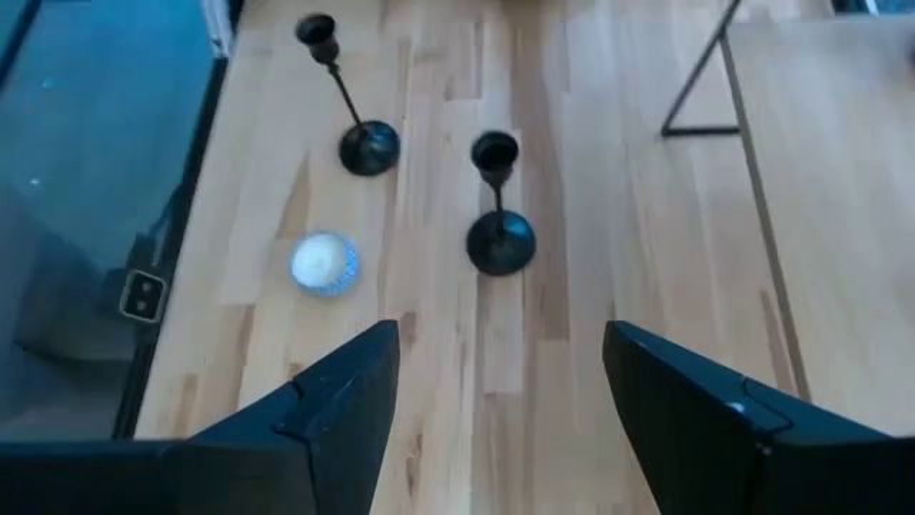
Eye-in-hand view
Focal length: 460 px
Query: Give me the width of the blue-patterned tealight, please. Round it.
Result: That'd be about 0.06 meters.
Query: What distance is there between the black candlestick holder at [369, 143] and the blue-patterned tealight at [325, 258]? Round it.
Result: Best guess: 0.14 meters.
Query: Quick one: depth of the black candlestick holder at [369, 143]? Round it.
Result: 0.49 meters from the camera.
